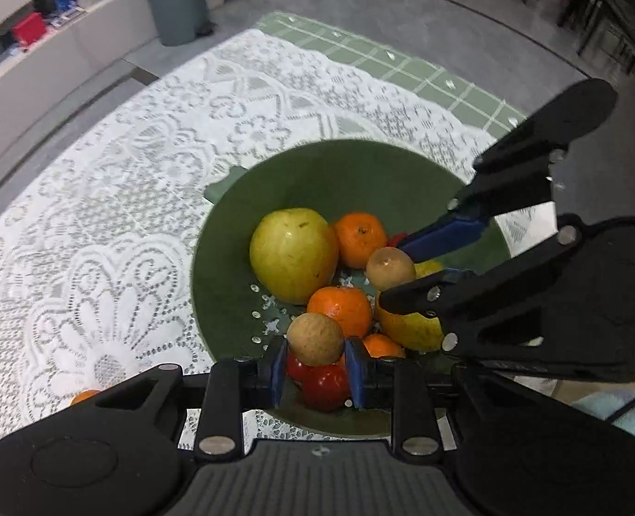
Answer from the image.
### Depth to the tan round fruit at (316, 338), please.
5.8 inches, roughly.

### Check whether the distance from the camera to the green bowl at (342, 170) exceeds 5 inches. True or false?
true

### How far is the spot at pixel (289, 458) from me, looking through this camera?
I'd say 2.1 inches.

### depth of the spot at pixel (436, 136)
Its depth is about 14.2 inches.

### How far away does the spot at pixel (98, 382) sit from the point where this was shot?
The camera is 9.3 inches from the spot at pixel (98, 382).

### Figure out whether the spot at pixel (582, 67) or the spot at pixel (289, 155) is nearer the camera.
the spot at pixel (289, 155)

